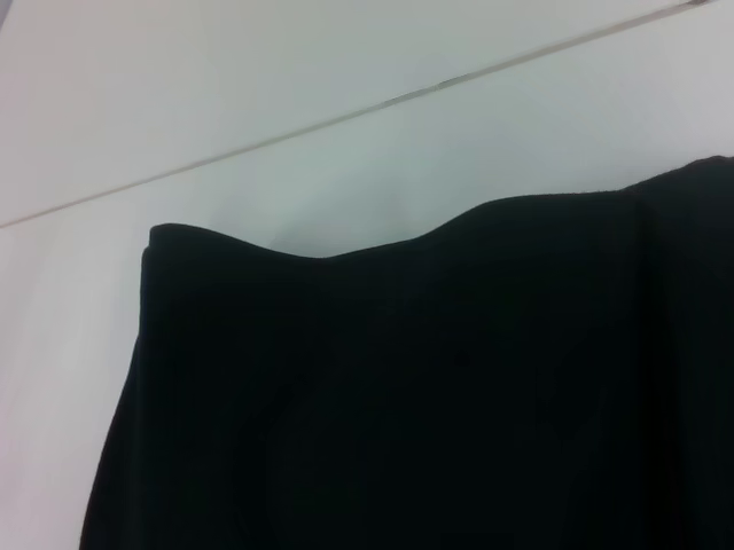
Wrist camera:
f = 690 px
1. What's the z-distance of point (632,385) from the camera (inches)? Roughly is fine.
Around 8 inches.
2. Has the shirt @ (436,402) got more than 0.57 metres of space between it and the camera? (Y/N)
N
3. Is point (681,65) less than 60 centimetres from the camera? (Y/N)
Y
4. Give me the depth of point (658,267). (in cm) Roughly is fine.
22 centimetres.
